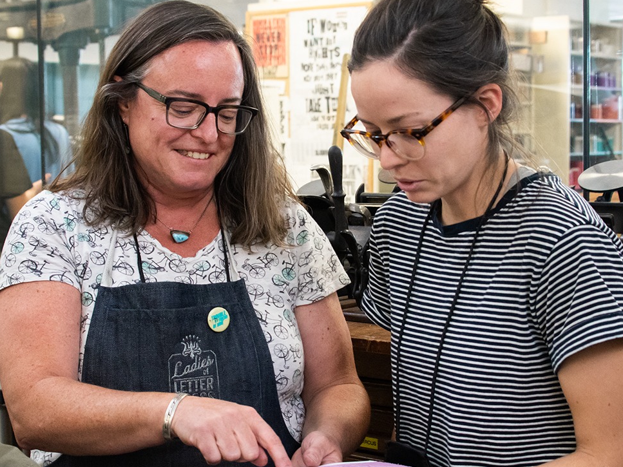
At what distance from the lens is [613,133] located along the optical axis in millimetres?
5842

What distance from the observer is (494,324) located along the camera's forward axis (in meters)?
1.34

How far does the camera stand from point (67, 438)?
144cm

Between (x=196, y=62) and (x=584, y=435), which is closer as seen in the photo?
(x=584, y=435)

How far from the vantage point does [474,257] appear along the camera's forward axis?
55.1 inches

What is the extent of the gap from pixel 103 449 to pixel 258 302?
0.39 m

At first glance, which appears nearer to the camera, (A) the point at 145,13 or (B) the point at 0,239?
(A) the point at 145,13

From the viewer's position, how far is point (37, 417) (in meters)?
1.44

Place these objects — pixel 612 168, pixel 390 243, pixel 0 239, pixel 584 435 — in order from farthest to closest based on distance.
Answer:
pixel 0 239 > pixel 612 168 > pixel 390 243 > pixel 584 435

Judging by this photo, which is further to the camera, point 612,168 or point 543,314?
point 612,168

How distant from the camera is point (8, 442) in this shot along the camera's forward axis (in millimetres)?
2365

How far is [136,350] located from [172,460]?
0.20m

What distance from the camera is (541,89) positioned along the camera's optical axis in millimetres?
6340

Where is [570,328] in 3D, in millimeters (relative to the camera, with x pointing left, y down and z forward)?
(-357, 131, 1231)

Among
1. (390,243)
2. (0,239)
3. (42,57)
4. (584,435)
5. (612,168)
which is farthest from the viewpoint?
(42,57)

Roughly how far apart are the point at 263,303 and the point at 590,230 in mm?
644

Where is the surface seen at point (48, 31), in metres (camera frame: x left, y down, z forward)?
(1.82, -1.39, 6.21)

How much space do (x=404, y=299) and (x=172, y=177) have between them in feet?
1.54

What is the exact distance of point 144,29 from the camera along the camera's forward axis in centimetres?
161

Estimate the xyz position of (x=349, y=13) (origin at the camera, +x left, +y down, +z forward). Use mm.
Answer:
(-246, -1424, 5794)

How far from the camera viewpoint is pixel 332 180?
8.65 feet

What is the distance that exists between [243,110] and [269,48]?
4.69m

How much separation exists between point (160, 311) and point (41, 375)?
0.23 m
